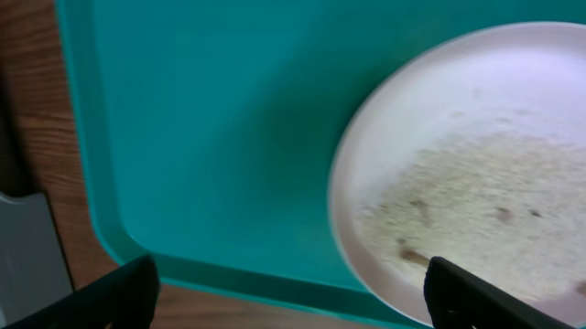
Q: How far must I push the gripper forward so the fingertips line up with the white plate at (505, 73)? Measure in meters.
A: approx. 0.098 meters
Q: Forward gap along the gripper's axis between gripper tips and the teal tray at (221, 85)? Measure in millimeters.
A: approx. 132 millimeters
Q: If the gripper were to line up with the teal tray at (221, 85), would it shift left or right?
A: left
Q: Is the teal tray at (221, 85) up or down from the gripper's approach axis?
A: up
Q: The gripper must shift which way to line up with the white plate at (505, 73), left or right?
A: right
